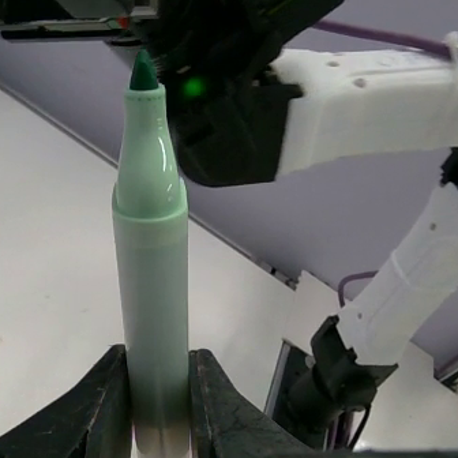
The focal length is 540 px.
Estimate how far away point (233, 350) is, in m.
0.683
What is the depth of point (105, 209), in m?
0.749
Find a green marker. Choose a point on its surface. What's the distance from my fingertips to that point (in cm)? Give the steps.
Where the fingertips would meet: at (161, 357), depth: about 14.9 cm
Green marker: at (149, 199), depth: about 10.1 cm
Ahead = object depth - fingertip depth = 10.1 - 14.9 = -4.8 cm
Right of the fingertips: about 0.0 cm
Down from the fingertips: about -3.5 cm
Distance = sqrt(ahead^2 + right^2 + down^2) = sqrt((-4.8)^2 + 0.0^2 + (-3.5)^2) = 5.9 cm
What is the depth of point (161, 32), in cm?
24.2
